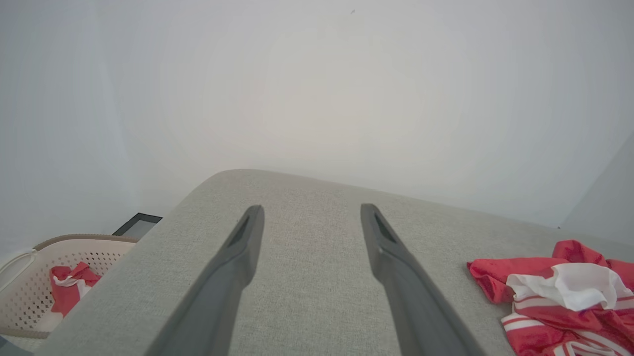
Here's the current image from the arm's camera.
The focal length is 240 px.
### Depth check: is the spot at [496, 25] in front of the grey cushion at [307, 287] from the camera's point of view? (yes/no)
No

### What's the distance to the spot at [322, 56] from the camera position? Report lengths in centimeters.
It's about 53 centimetres away.

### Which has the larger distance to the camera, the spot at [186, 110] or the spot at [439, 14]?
The spot at [186, 110], it's more distant.

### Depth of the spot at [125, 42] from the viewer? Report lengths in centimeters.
About 54 centimetres from the camera.

